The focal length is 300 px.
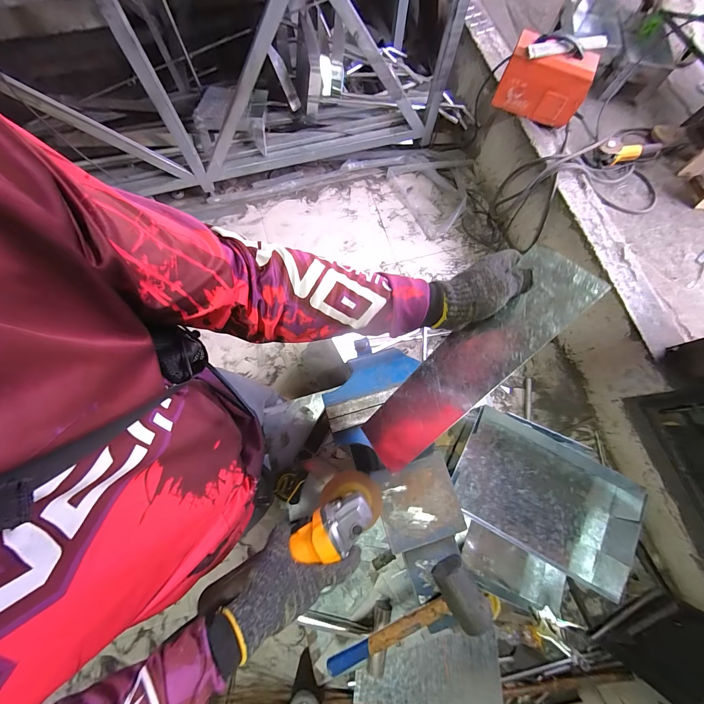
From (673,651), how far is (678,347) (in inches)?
38.42

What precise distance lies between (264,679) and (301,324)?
1.374m

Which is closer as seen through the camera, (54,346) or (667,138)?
(54,346)

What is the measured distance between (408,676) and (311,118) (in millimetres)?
2374

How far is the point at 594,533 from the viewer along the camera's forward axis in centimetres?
67.3

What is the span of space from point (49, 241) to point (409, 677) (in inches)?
59.51

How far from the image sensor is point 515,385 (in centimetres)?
135.8

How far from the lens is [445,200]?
5.209 ft

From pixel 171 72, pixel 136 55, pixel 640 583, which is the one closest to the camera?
pixel 136 55

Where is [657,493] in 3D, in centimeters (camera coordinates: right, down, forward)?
(112.4, 52.2, 111.8)

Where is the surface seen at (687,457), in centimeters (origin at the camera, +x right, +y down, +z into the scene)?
(116.8, 36.6, 105.7)

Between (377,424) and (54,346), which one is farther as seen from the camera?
(377,424)

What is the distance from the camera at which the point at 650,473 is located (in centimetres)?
114.2

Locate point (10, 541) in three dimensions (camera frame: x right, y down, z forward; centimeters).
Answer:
(-18.2, 10.1, 16.2)

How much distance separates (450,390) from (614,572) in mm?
571

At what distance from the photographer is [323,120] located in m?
1.524

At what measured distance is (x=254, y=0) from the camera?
5.204 ft

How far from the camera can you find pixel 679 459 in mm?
1074

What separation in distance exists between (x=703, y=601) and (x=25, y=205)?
1.880m

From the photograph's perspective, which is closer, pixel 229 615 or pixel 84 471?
pixel 84 471

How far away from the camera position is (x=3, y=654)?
0.153 meters

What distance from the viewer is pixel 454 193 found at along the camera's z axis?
1.581m

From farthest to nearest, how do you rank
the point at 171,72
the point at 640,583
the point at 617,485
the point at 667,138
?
the point at 171,72, the point at 667,138, the point at 640,583, the point at 617,485
